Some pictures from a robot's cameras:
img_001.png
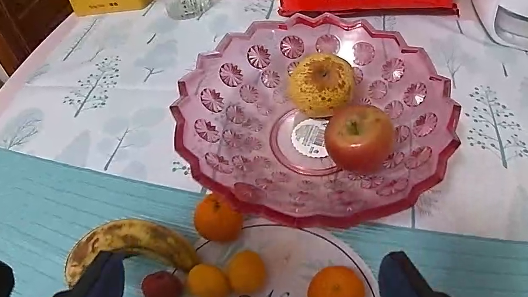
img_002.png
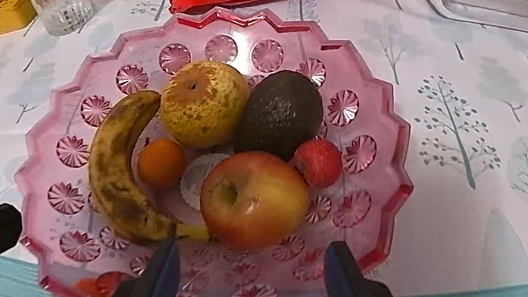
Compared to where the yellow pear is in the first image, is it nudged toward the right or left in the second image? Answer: Left
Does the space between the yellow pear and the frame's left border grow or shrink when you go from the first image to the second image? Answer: Shrink
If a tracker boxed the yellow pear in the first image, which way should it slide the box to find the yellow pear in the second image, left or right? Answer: Left
